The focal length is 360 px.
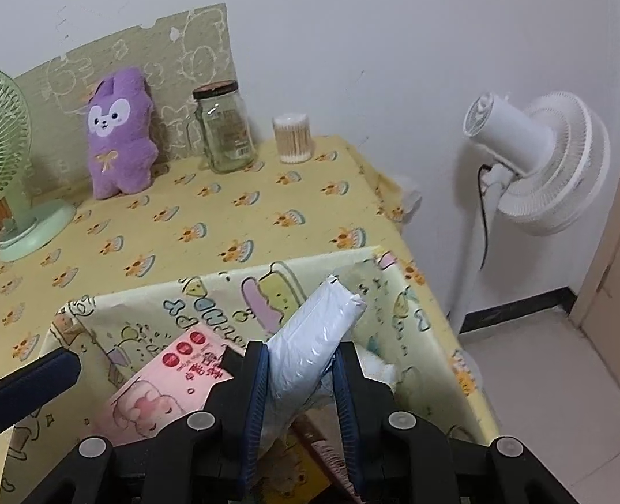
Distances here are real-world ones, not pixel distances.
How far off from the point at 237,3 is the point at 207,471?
25.68 inches

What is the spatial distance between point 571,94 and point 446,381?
0.66 m

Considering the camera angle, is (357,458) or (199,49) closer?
(357,458)

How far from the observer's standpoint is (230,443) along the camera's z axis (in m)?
0.07

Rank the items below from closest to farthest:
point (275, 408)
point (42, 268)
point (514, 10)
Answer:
point (275, 408) → point (42, 268) → point (514, 10)

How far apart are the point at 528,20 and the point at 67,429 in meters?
0.94

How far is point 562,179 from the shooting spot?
18.44 inches

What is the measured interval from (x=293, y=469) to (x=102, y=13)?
0.71m

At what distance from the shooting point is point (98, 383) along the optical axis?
179 mm

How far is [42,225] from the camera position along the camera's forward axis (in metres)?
0.47

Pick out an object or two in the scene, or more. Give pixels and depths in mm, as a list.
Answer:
- pink tissue pack (169, 380): 151 mm
- white plastic-wrapped tissue pack (314, 334): 117 mm
- white floor fan (533, 161): 524 mm
- yellow cartoon-print fabric box (221, 279): 181 mm

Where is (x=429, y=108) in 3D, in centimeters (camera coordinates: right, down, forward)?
(24.3, -29.2, 65.2)

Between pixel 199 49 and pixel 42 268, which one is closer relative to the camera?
pixel 42 268

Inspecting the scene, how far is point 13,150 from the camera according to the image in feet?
1.19

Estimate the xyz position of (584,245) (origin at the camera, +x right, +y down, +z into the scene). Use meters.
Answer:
(0.917, -0.031, 0.927)

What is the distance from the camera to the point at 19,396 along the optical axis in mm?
93

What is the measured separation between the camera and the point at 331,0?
513 millimetres

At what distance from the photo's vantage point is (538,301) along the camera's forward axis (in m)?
1.10
